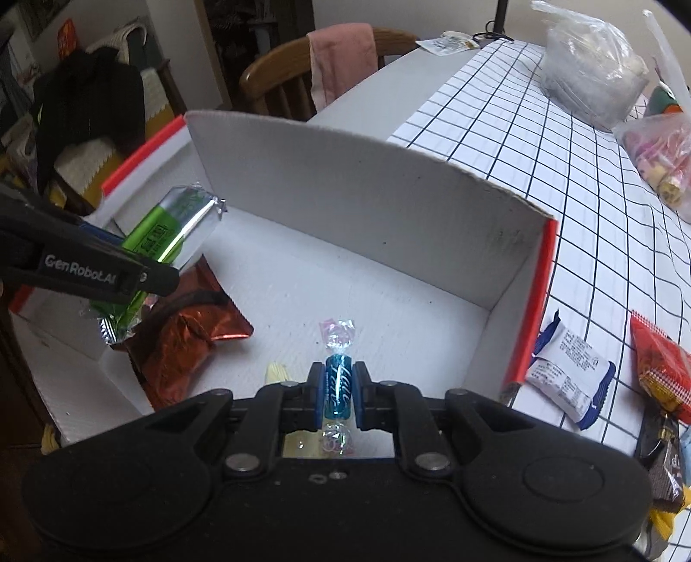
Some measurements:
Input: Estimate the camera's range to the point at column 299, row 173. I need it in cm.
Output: 21.5
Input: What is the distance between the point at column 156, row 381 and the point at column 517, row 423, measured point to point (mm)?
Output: 194
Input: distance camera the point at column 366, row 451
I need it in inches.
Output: 7.3
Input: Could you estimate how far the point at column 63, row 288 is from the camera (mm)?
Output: 81
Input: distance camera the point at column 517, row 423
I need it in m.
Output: 0.068
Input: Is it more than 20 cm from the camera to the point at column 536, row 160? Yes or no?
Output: yes
